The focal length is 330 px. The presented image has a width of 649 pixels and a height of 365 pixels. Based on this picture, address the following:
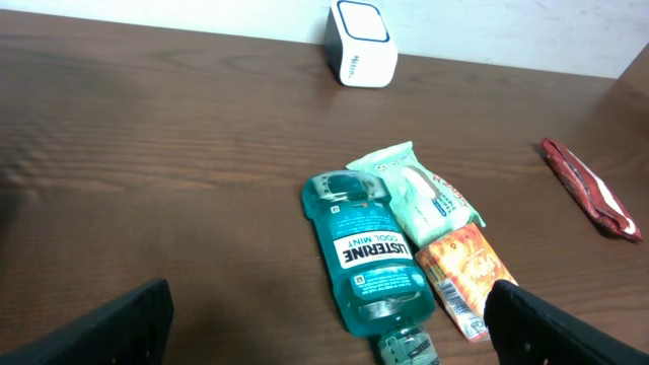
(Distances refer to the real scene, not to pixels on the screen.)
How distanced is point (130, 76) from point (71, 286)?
0.274 meters

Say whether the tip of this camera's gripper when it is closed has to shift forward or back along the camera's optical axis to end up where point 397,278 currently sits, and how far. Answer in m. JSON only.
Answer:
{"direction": "forward", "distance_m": 0.123}

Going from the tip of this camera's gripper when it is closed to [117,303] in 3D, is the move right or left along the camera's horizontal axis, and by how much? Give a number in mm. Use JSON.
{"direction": "left", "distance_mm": 50}

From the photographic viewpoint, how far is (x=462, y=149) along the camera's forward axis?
16.97 inches

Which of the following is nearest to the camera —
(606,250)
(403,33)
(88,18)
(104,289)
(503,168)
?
(104,289)

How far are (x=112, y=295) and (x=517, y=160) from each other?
1.541 feet

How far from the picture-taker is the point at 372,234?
0.800 ft

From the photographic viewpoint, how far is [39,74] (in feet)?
1.167

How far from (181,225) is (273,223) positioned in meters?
0.073

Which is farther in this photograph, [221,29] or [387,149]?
[221,29]

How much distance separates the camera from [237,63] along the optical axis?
469 millimetres

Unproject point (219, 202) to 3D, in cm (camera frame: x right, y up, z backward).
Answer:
(-9.2, -1.6, -28.3)

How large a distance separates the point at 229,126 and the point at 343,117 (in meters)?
0.145

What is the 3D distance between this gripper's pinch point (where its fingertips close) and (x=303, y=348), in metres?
0.139

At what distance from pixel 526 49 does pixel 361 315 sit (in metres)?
0.751

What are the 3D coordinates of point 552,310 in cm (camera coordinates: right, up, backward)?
(5.1, -2.9, -7.3)

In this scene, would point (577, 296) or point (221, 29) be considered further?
point (221, 29)

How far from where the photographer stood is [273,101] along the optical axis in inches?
16.41

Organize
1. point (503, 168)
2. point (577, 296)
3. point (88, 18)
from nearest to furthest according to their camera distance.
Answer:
1. point (577, 296)
2. point (503, 168)
3. point (88, 18)

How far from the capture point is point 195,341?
0.662 feet

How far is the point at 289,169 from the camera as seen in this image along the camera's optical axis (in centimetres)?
33.2

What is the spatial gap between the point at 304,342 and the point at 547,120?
0.566m

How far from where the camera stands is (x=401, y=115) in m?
0.463

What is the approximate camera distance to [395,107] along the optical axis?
47.5cm

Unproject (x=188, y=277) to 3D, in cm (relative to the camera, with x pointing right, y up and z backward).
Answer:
(-9.7, -6.6, -23.0)

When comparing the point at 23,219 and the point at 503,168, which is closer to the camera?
the point at 23,219

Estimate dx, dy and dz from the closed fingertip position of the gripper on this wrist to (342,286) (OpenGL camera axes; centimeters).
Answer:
(1.1, -3.5, -12.5)
